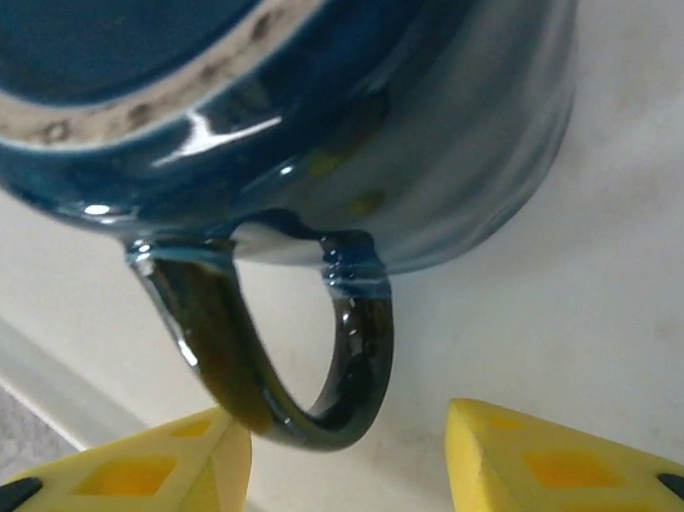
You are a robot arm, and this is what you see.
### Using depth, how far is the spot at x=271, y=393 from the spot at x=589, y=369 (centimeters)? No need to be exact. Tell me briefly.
~7 centimetres

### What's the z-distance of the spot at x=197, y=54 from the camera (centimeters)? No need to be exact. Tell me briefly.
About 4 centimetres.

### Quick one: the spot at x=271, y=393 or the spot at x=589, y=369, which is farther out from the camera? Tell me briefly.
The spot at x=589, y=369.

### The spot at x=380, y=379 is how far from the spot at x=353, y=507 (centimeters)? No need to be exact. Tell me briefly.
4 centimetres

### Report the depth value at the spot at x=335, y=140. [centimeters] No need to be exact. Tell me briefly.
Depth: 4 centimetres.

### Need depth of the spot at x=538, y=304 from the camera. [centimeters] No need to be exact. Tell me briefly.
I'd estimate 11 centimetres.

